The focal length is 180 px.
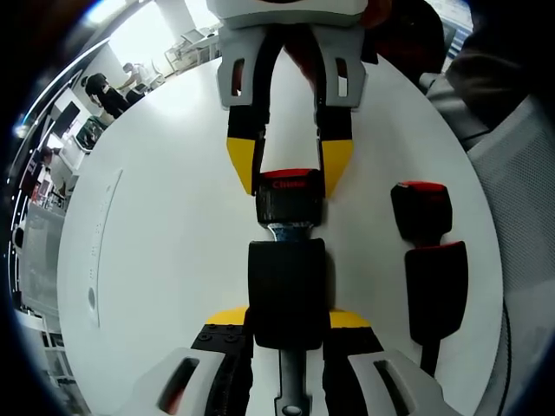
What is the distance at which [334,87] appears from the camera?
3.61 inches

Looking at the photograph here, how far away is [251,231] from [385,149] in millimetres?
155

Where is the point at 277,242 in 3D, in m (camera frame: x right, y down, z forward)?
(-0.005, 0.014, 0.114)

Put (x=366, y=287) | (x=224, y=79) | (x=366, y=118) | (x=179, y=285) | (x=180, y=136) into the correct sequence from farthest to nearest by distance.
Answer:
(x=180, y=136) → (x=366, y=118) → (x=179, y=285) → (x=366, y=287) → (x=224, y=79)

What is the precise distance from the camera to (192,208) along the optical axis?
17.1 cm

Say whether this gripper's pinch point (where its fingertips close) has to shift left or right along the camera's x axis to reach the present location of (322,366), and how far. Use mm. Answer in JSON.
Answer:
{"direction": "right", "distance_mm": 24}

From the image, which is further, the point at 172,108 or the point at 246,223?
the point at 172,108

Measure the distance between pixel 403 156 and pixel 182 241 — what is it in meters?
0.24

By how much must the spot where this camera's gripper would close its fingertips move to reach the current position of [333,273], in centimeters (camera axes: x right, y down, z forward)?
(3.2, -1.8, 1.5)

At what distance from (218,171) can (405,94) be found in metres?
0.30

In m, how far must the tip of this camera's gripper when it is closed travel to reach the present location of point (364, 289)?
0.06

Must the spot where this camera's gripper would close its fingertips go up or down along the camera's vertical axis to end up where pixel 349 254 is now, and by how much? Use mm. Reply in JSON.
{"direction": "up", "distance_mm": 32}

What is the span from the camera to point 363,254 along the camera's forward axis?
0.430ft

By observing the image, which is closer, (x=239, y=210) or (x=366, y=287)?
(x=366, y=287)

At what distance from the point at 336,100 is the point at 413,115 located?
0.557 ft

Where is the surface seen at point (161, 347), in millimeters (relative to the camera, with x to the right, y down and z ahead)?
(-131, 135, 126)

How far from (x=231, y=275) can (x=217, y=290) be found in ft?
0.07

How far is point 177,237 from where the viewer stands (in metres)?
0.16

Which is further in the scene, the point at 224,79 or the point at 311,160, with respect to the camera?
the point at 311,160

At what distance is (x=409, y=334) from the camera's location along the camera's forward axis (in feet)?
0.33

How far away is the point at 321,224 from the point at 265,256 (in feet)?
0.18

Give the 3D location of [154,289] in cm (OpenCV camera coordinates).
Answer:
(-13.8, 7.5, 14.8)

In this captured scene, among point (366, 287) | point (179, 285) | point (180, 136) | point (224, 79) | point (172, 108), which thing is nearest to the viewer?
point (224, 79)

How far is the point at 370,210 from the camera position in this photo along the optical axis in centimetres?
14.2

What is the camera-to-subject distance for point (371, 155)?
0.522 feet

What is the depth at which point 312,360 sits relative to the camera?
4.26 inches

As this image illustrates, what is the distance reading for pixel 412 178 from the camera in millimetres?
144
